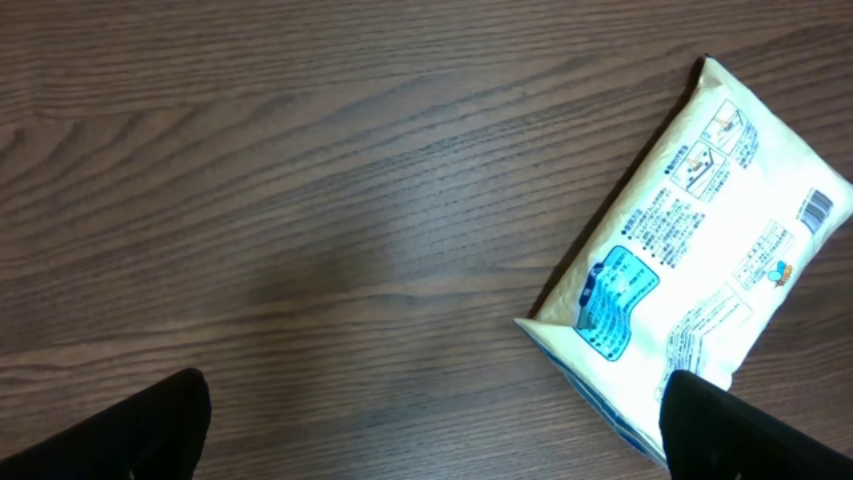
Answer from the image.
1. Is the barcode near (819,206) located on the left relative to the gripper in this image?
no
2. How far must you still advance to be level with the barcode near (819,206)? (in cm) Tell me briefly.
That'd be 16.8 centimeters.
